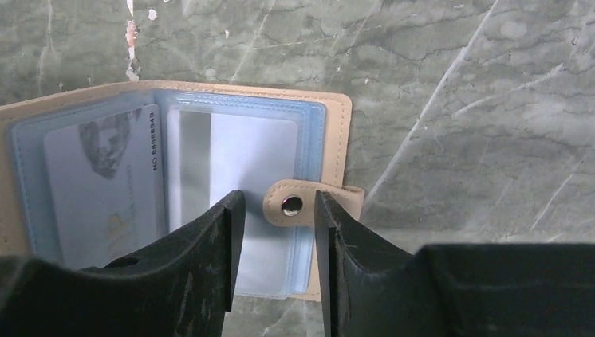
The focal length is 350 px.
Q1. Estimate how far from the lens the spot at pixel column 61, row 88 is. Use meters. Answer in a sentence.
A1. The distance from the camera to the spot at pixel column 61, row 88 is 0.146 meters.

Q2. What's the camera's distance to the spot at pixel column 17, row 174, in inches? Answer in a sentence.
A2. Measured from the camera, the spot at pixel column 17, row 174 is 3.5 inches away.

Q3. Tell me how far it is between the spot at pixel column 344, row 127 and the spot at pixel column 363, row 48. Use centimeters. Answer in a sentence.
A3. Taking depth into account, the spot at pixel column 344, row 127 and the spot at pixel column 363, row 48 are 3.3 centimeters apart.

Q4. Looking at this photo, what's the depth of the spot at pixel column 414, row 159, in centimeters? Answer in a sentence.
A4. The camera sees the spot at pixel column 414, row 159 at a depth of 15.6 centimeters.

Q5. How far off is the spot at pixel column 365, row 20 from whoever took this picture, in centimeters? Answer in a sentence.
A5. The distance between the lens and the spot at pixel column 365, row 20 is 13.5 centimeters.

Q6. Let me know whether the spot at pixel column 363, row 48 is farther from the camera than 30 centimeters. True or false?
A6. False

